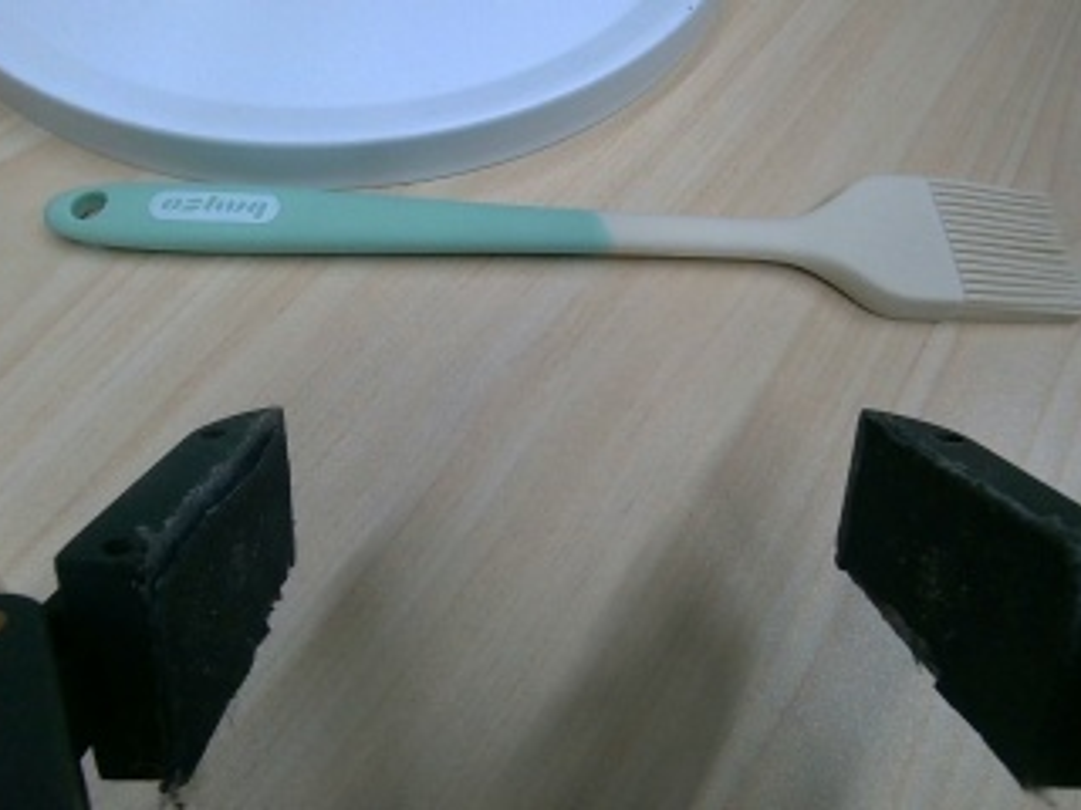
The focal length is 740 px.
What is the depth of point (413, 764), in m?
0.11
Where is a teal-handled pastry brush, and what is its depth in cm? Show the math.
Location: (565, 231)
Endpoints: (45, 213), (1064, 254)
Apparent size = sqrt((1064 - 45)^2 + (254 - 213)^2) = 1020 px
Real size: about 20.2 cm
Distance from the camera = focal length * real size / apparent size = 740 * 20.2 / 1020 = 14.7 cm
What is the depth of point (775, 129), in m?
0.17
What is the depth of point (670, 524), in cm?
12.5
